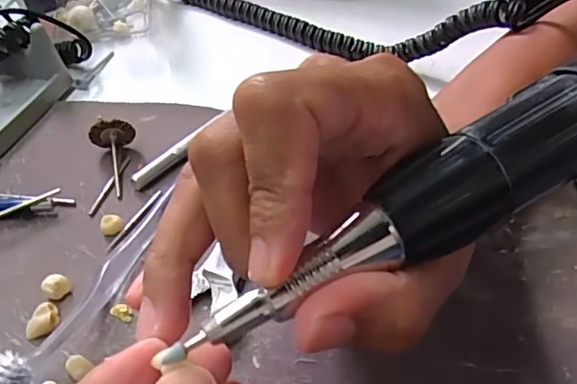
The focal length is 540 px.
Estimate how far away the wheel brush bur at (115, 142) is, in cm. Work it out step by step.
Opposite edges: (132, 126), (117, 199)
True size: about 3.9 cm
Size in the image = sqrt((132 - 117)^2 + (199 - 126)^2) = 75 px
Depth = focal length * true size / size in the image = 540 * 3.9 / 75 = 28.1 cm
